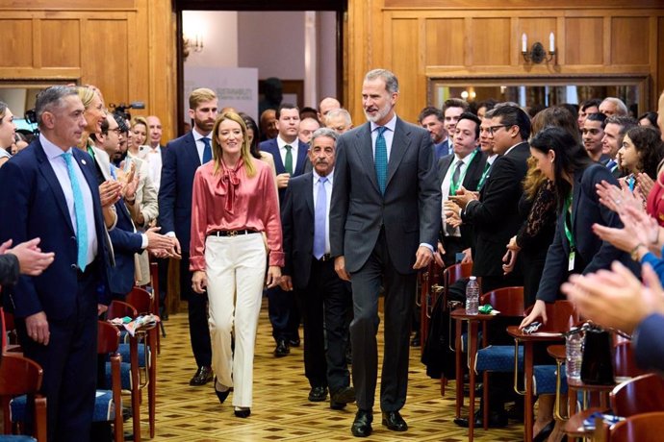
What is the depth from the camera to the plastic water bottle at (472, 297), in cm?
727.7
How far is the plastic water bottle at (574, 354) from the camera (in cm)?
518.0
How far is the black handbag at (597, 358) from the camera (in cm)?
489.5
